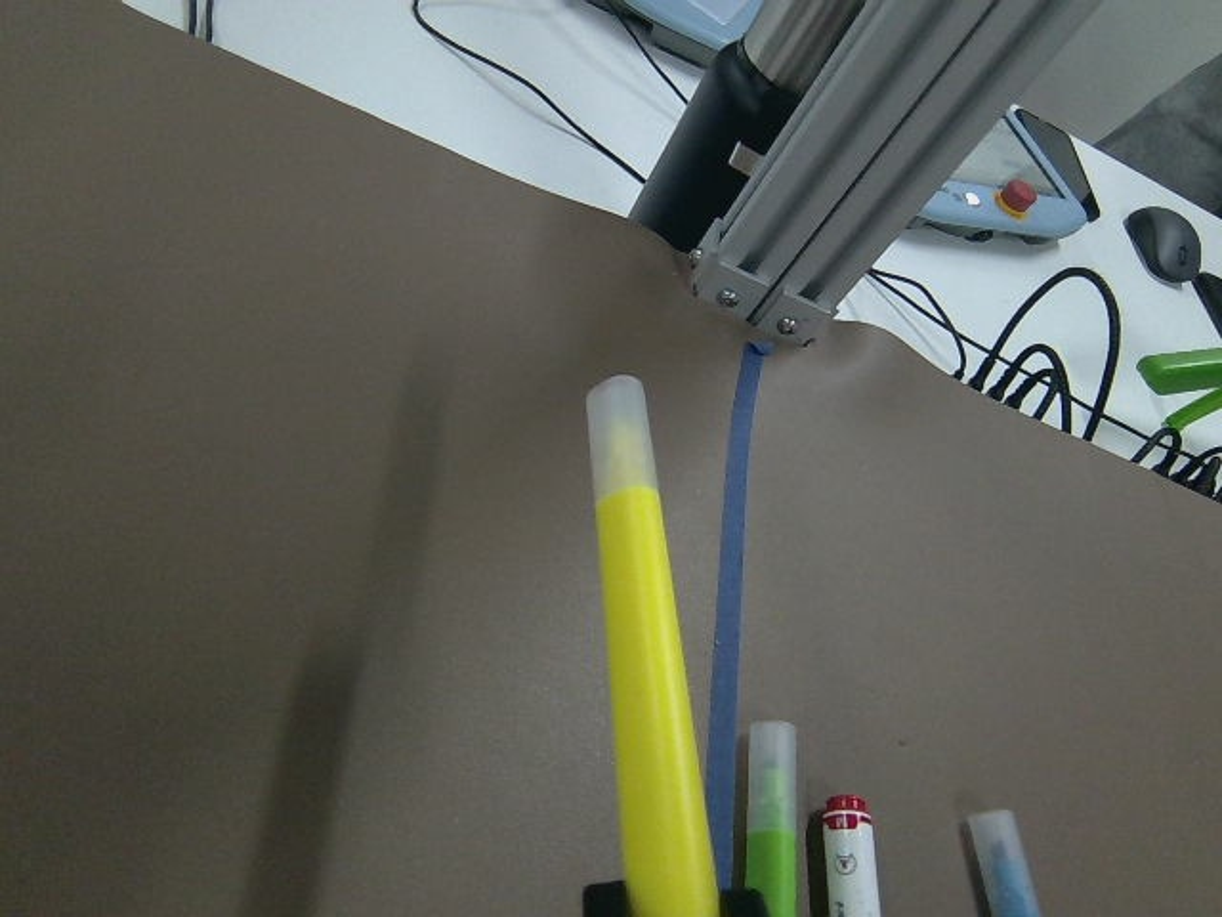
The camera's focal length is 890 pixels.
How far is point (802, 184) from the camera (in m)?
0.36
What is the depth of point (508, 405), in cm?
33.5
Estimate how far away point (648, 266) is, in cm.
41.4
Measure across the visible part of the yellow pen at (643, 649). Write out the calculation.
Actual span ≈ 1.3 cm
Edge pixels: (610, 654), (680, 644)
Span in the image = √((680 - 610)² + (654 - 644)²) = 71 px
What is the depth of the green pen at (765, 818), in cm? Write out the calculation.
Actual span ≈ 1.5 cm
Edge pixels: (747, 818), (795, 818)
Span in the image = 795 - 747 = 48 px
Depth = focal length · actual span / span in the image = 890 · 1.5 / 48 = 27.8 cm
